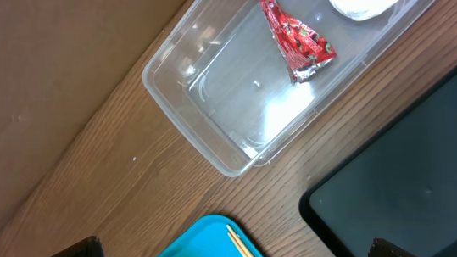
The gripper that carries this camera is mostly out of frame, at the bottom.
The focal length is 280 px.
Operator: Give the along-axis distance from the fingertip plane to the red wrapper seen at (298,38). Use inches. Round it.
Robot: That'd be 13in.
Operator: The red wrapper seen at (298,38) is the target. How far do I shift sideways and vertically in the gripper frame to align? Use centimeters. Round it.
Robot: It's 9cm right and 6cm up in the gripper's frame.
